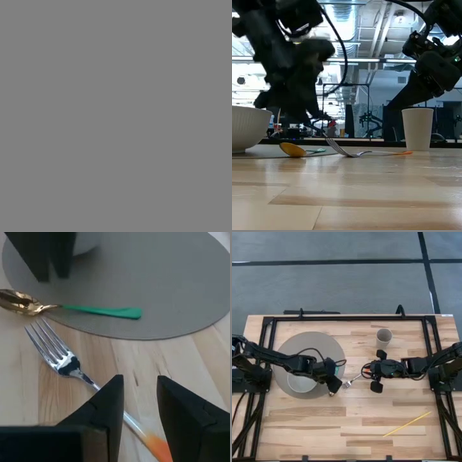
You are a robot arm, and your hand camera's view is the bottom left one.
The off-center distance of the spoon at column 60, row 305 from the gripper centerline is 8.6 centimetres left.
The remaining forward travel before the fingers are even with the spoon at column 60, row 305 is 16.2 centimetres.
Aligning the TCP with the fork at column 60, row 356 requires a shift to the left.
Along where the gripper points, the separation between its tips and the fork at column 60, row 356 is 10.1 centimetres.
